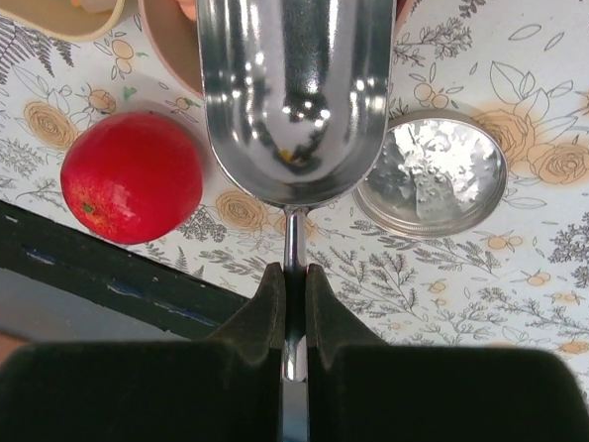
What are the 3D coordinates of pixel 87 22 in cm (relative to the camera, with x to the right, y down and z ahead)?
(-9.7, -9.3, 18.4)

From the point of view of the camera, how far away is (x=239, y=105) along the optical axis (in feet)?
0.38

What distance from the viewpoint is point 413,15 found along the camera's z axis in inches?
6.91

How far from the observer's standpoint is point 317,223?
0.28m

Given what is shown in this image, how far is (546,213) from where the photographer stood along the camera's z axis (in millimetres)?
229

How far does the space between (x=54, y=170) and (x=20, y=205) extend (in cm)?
7.8

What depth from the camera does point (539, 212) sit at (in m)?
0.23

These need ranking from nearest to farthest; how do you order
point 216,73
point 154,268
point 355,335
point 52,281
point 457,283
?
point 355,335 → point 216,73 → point 457,283 → point 154,268 → point 52,281

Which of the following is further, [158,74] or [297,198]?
[158,74]

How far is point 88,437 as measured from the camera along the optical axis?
0.03 meters

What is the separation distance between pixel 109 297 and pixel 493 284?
39.0 cm

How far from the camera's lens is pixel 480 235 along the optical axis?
25.3cm

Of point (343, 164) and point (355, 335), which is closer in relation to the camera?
point (355, 335)

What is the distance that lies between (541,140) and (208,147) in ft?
0.64

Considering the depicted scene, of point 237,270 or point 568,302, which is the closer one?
point 568,302

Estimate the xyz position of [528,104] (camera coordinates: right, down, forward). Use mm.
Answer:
(116, -58, 190)

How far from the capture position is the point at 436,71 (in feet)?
0.62

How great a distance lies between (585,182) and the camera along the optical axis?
21.0 centimetres

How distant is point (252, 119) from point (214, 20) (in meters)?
0.03

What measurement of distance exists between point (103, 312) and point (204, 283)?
0.18 m

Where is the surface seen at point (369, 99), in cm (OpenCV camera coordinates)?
(2.2, -3.6, 11.4)

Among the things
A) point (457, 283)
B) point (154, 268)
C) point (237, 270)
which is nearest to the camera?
point (457, 283)
